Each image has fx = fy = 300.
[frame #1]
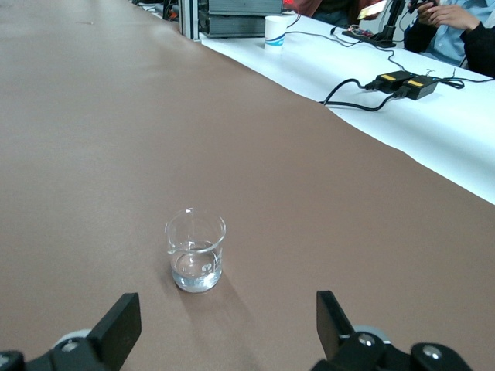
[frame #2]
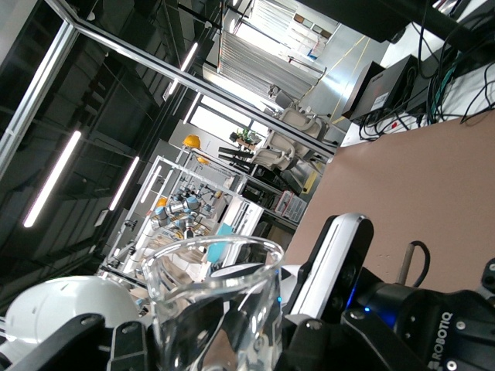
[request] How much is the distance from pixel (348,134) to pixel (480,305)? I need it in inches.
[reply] 42.5
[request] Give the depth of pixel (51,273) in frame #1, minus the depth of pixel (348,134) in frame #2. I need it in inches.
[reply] -38.0
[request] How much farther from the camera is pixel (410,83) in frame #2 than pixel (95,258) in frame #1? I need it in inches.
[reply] 22.8
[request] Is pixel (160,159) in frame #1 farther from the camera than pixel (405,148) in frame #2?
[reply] No.
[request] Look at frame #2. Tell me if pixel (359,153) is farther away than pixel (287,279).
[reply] Yes.
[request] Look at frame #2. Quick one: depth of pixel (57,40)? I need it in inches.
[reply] 43.9
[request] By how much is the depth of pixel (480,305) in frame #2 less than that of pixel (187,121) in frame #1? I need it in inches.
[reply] 10.8
